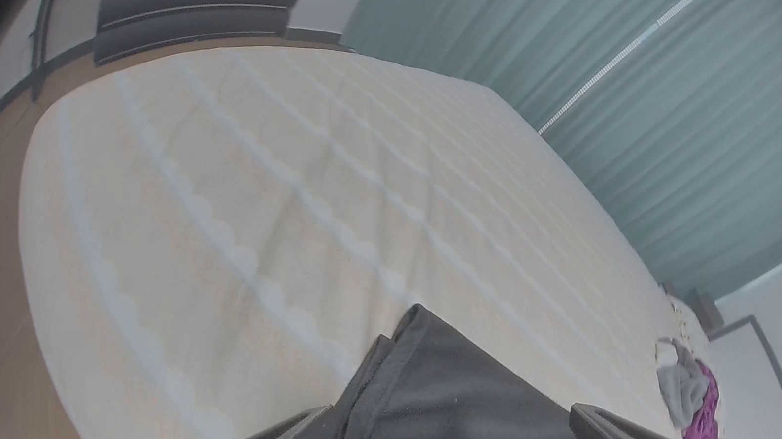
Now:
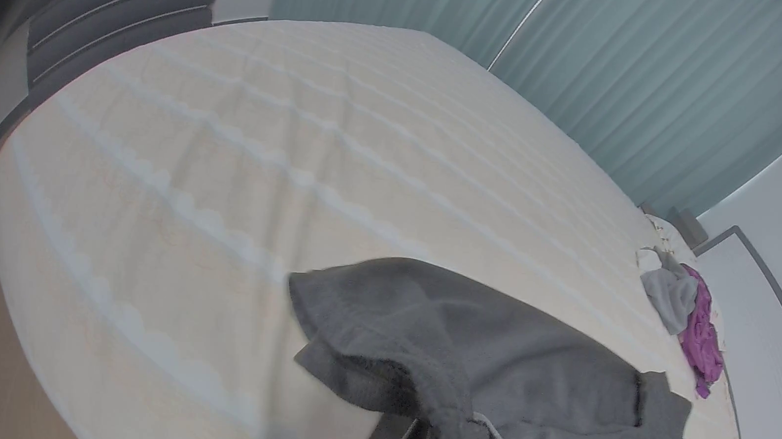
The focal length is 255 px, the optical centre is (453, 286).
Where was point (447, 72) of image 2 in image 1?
[510, 141]
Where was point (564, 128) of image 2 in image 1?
[602, 200]
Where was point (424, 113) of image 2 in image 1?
[494, 199]
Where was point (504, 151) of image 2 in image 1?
[557, 243]
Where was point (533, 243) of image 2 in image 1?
[574, 350]
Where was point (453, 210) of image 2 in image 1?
[515, 319]
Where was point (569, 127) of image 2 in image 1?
[607, 199]
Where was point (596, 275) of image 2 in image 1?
[620, 377]
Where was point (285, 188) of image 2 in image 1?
[376, 292]
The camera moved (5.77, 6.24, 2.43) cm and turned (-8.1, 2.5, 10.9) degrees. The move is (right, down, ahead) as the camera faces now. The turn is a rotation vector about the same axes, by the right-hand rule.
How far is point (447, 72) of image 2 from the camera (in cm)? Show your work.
Same point in image 1: (510, 141)
Lens distortion: too large to triangulate
Depth ≈ 55.3 cm
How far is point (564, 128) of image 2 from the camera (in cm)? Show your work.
Same point in image 1: (602, 200)
Lens distortion: too large to triangulate
Depth ≈ 131.2 cm
